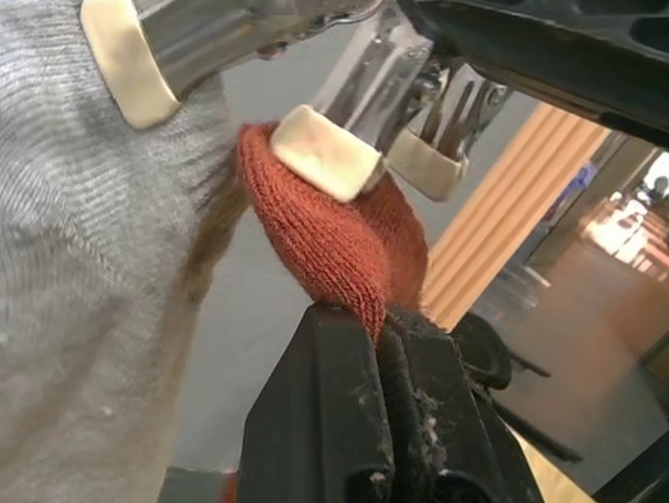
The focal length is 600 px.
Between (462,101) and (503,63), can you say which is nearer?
(503,63)

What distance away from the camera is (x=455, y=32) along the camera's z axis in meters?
0.096

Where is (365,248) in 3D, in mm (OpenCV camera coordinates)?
(5, -1, 95)

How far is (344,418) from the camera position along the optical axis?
0.214ft

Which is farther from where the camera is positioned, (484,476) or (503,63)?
(503,63)

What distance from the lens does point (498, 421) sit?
2.96 inches

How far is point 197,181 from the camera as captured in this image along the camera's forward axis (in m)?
0.108

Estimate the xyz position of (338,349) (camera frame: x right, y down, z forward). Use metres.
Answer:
(0.000, 0.012, 0.076)

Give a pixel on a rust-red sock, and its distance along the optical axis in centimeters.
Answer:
(339, 233), 9.4 centimeters

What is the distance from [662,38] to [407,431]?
0.206 ft

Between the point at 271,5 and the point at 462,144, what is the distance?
0.061 meters

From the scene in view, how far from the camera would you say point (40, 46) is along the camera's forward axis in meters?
0.092

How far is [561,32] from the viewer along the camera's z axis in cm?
8.8

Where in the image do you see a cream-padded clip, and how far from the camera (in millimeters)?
(324, 150), 99 millimeters

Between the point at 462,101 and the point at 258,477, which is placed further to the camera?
the point at 462,101

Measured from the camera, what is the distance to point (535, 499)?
0.064 m

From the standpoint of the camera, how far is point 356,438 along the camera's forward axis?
6.3cm

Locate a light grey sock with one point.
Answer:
(20, 361)

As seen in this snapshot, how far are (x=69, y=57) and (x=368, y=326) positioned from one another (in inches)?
2.45

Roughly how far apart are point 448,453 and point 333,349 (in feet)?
0.064
